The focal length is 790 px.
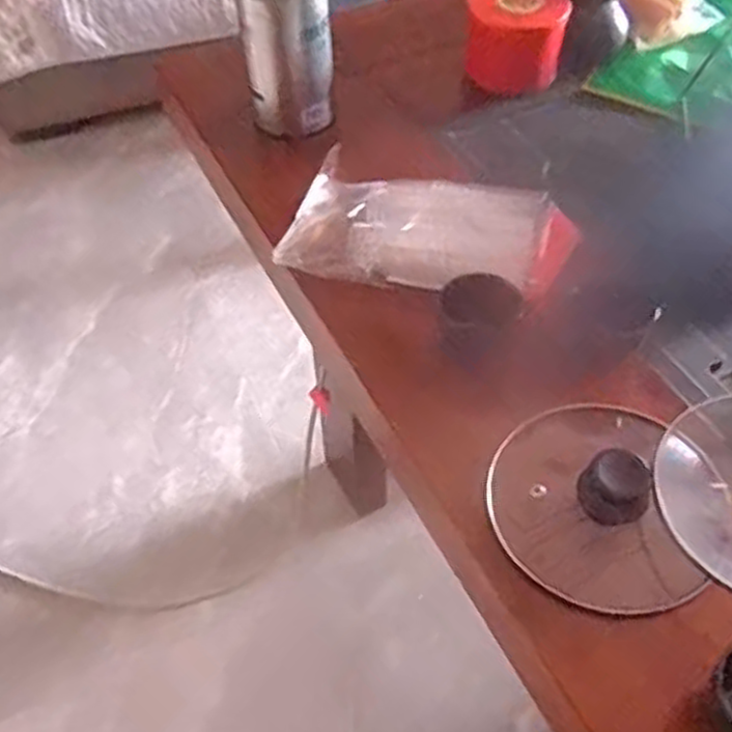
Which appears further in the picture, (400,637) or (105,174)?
(105,174)

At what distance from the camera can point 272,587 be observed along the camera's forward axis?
120.0 centimetres

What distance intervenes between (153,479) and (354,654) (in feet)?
1.542

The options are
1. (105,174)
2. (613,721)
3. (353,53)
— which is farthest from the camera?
(105,174)

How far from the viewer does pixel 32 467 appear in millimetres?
1386

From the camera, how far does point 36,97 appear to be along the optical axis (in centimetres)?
201.2

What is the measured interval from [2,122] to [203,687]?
1612 mm

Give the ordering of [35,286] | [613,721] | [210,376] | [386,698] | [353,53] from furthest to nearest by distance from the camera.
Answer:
[35,286] > [210,376] > [386,698] > [353,53] > [613,721]

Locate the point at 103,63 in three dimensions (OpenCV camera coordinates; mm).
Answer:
(-619, -711, 1905)

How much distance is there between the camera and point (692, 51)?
2.839 feet

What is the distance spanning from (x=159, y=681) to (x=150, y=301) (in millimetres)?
775

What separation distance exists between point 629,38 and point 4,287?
50.95 inches

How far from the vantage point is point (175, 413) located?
1436mm

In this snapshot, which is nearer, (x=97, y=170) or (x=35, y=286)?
(x=35, y=286)

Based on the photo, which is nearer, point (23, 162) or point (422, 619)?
point (422, 619)

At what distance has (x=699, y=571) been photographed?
0.481 meters

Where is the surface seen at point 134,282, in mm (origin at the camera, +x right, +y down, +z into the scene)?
(-481, -172, 1658)

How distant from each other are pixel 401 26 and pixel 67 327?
0.978 m

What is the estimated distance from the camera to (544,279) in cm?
64.0

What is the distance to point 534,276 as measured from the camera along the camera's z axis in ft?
2.075

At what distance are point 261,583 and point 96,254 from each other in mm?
881

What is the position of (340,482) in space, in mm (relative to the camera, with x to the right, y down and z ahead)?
(-40, 189, 1269)

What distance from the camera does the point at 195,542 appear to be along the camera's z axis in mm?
1273
